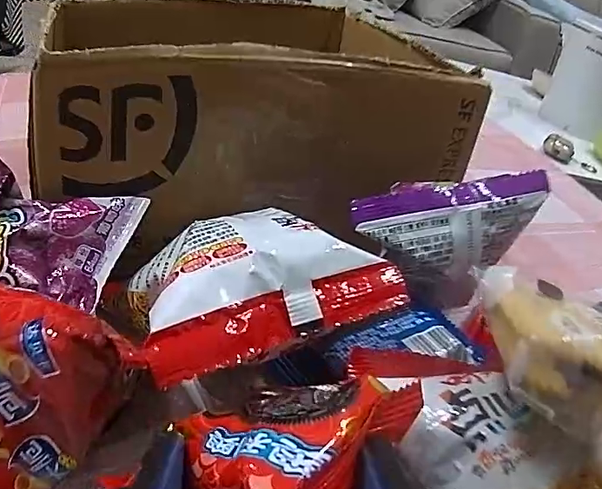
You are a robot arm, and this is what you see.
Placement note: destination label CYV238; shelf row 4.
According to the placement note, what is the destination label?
The destination label is CYV238.

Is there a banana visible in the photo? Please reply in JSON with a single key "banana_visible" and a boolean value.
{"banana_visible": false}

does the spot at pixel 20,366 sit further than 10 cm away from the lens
Yep.

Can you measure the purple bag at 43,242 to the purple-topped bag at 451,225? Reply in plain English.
The segment joining the purple bag at 43,242 and the purple-topped bag at 451,225 has a length of 17.4 cm.

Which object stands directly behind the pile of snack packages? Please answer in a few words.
An open cardboard box

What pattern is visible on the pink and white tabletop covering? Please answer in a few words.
A checked pattern

